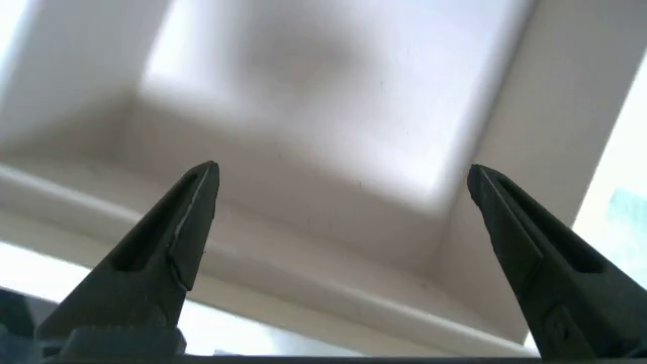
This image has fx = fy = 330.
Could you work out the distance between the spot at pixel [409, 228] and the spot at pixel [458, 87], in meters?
0.149 m.
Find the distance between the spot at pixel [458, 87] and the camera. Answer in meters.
0.330 m.
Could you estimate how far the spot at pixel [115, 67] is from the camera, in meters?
0.264 m.
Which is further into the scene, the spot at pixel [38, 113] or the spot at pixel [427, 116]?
The spot at pixel [427, 116].
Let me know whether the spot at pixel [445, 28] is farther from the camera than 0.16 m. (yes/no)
Yes.
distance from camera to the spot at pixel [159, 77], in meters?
0.302 m.
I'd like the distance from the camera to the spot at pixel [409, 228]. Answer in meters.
0.341 m.
